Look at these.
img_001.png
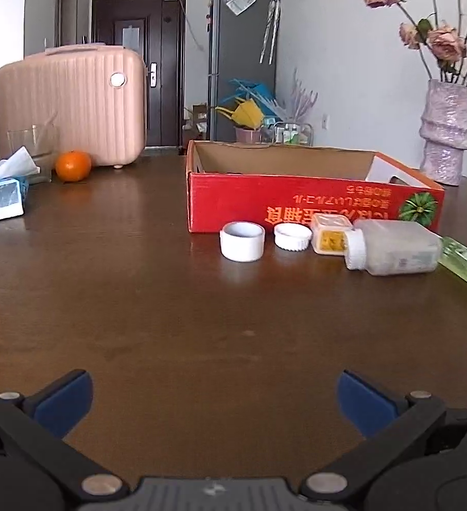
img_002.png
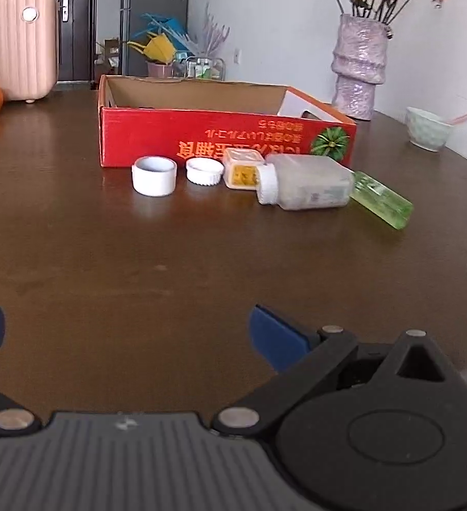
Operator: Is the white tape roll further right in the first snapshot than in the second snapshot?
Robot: yes
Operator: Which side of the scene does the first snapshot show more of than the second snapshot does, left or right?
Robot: left
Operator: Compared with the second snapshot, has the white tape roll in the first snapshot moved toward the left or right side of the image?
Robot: right
